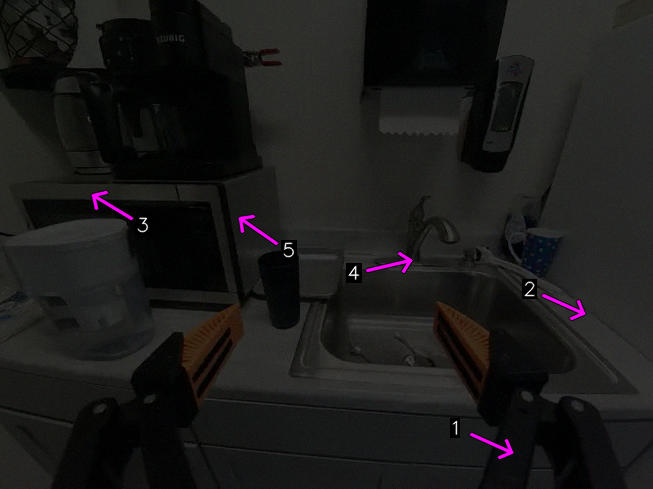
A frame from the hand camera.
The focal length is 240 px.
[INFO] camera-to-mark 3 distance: 20.0 in
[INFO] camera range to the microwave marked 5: 22.9 in
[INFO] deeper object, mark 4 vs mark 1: mark 4
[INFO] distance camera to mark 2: 23.6 in
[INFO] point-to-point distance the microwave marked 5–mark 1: 23.5 in
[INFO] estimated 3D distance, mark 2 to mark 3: 46.4 in
